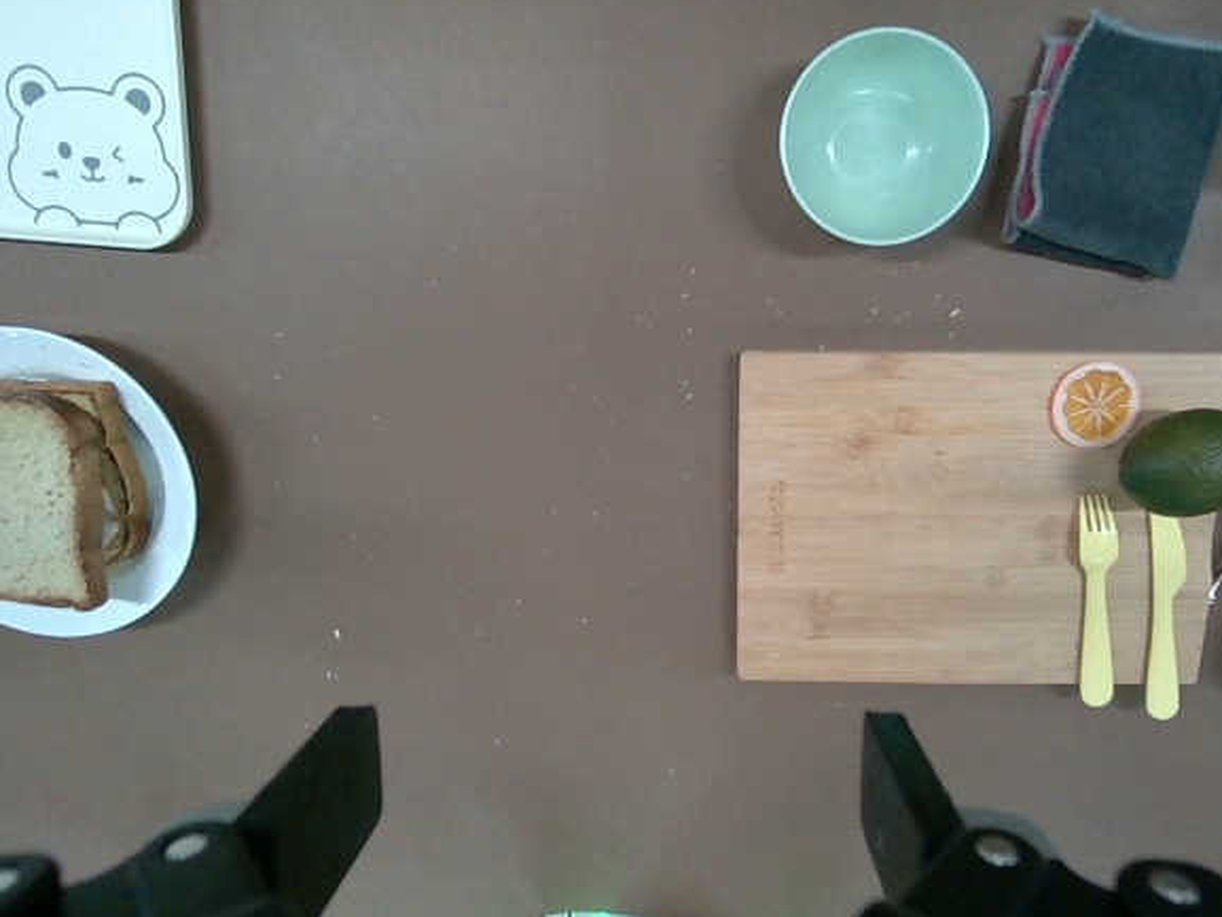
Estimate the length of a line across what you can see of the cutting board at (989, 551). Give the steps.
True size ~ 23.6 cm
Endpoints: (989, 683), (991, 355)
Size in the image = sqrt((991 - 989)**2 + (683 - 355)**2) = 328 px
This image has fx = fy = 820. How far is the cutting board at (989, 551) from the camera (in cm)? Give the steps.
Depth = focal length * true size / size in the image = 820 * 23.6 / 328 = 59.0 cm
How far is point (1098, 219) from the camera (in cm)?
49.8
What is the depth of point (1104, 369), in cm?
52.7
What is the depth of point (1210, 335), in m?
0.537
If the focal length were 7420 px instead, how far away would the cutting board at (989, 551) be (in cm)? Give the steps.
Depth = focal length * true size / size in the image = 7420 * 23.6 / 328 = 533.9 cm
